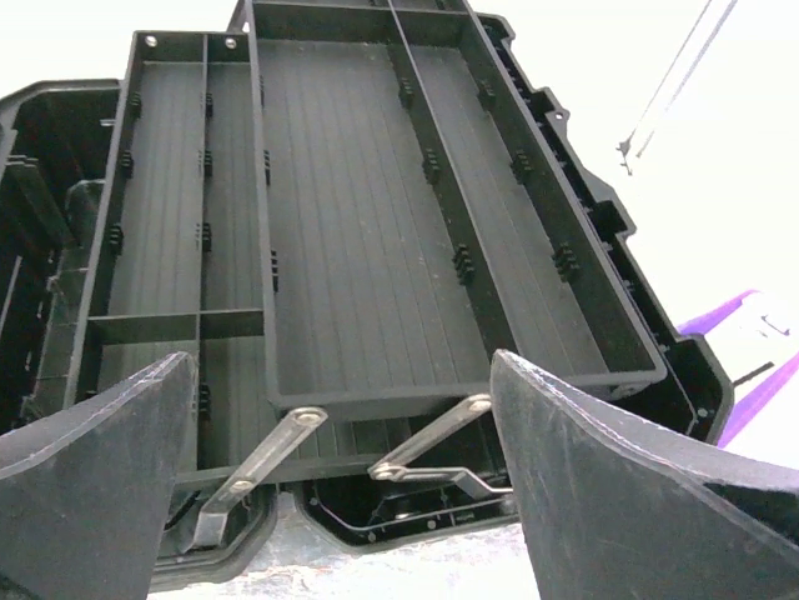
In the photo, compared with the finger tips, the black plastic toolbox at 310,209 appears higher.
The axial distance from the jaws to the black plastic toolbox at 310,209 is 0.13 meters.
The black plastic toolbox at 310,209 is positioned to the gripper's left.
